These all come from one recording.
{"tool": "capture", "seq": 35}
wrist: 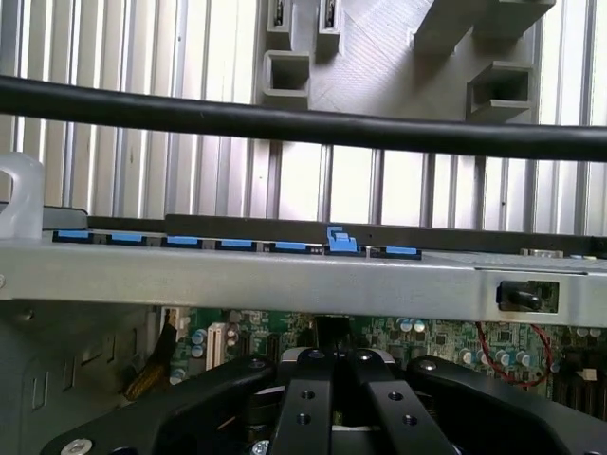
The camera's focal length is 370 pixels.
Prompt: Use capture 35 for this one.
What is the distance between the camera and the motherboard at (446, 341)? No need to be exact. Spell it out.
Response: twenty-seven centimetres

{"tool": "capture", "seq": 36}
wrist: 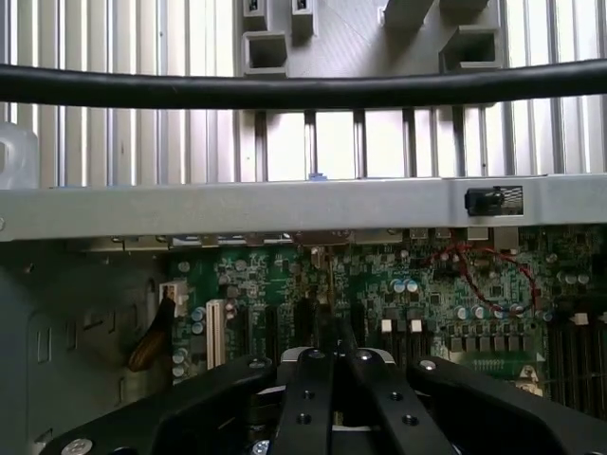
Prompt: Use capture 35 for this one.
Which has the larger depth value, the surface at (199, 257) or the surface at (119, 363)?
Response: the surface at (119, 363)

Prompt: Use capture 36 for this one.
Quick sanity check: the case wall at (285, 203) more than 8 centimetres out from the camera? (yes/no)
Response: yes

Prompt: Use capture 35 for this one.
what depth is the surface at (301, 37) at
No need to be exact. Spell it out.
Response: twenty-eight centimetres

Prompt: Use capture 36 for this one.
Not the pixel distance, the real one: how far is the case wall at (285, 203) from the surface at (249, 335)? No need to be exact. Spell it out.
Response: seventeen centimetres

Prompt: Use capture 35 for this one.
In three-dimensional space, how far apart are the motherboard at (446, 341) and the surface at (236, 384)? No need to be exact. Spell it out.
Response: twenty-one centimetres

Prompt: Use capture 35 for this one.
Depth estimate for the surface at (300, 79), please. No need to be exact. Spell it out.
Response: twenty-seven centimetres

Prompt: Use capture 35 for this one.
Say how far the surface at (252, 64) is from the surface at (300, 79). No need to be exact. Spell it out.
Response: four centimetres

